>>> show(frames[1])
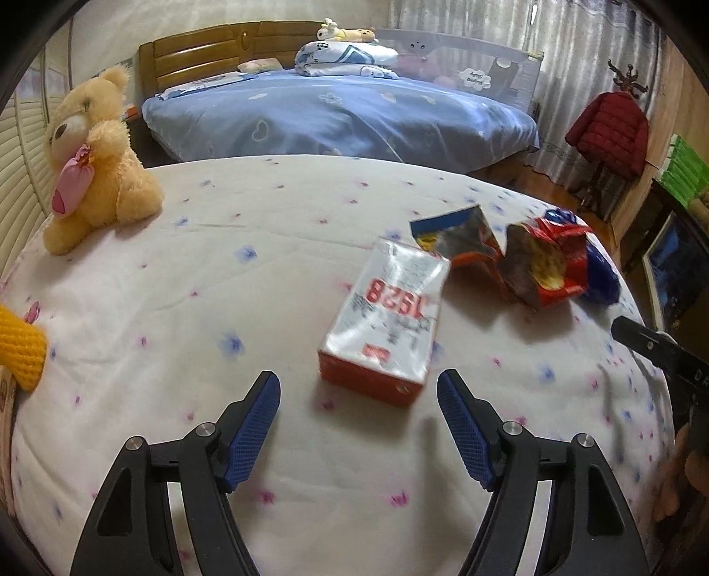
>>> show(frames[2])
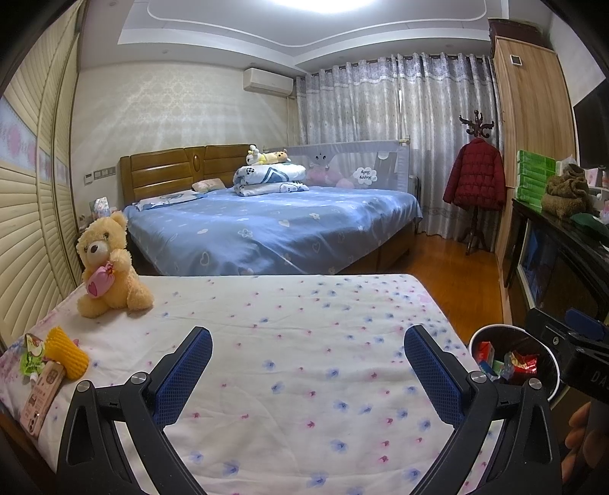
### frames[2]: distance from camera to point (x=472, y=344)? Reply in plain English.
Approximately 303 mm.

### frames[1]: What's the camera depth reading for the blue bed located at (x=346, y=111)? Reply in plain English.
383 mm or so.

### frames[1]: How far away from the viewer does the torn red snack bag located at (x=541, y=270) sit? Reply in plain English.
Depth: 158 mm.

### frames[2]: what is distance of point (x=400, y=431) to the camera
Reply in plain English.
The depth is 180 mm.

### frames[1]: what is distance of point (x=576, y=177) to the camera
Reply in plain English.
Maybe 1633 mm.

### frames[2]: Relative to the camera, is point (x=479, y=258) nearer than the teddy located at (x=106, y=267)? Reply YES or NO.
NO

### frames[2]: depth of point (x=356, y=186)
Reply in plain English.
Estimated at 2132 mm.

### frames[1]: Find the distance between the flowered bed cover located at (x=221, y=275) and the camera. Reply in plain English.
Looks like 175 mm.

